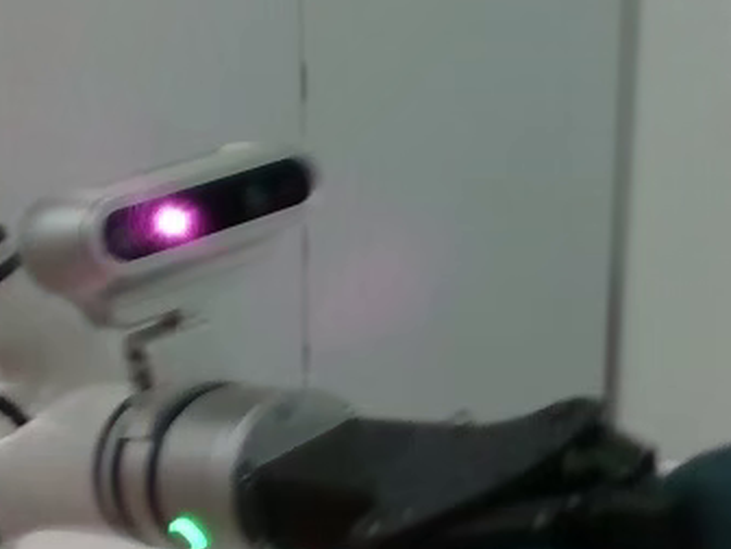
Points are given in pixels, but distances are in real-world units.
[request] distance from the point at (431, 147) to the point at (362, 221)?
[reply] Best guess: 0.11m.
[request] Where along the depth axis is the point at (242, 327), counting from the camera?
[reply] Depth: 1.42m.
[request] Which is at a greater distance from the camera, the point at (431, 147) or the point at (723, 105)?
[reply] The point at (431, 147), I'd say.
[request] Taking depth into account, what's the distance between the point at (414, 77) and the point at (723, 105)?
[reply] Roughly 0.35m.
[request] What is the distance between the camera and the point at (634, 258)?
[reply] It's roughly 1.31m from the lens.
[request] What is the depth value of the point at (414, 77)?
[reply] Around 1.31m.
